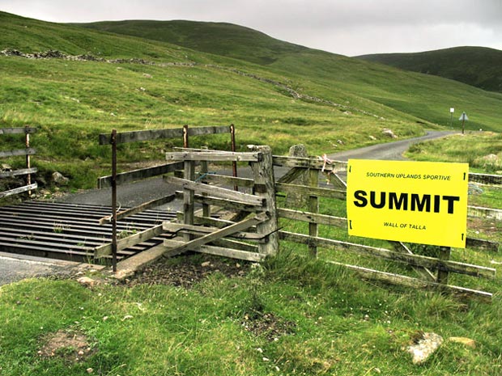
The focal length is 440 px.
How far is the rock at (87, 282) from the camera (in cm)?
630.1
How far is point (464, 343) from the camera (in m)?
5.055
